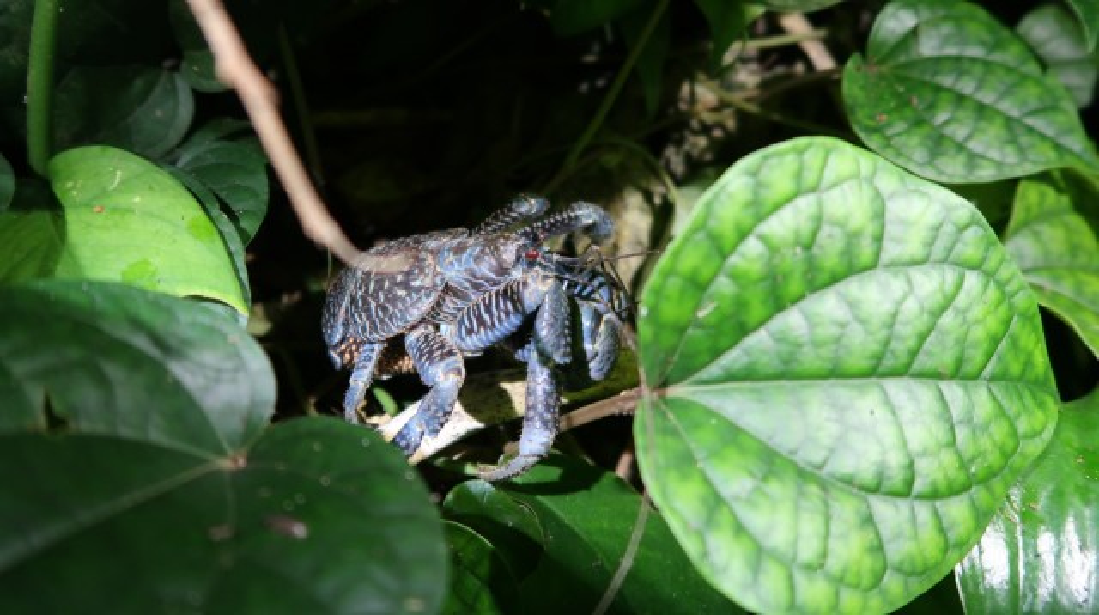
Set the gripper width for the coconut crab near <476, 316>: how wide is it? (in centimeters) Approximately 14.7 cm
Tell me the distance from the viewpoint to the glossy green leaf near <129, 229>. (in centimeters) Approximately 60.7 cm
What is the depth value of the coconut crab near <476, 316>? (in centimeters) Approximately 68.6 cm
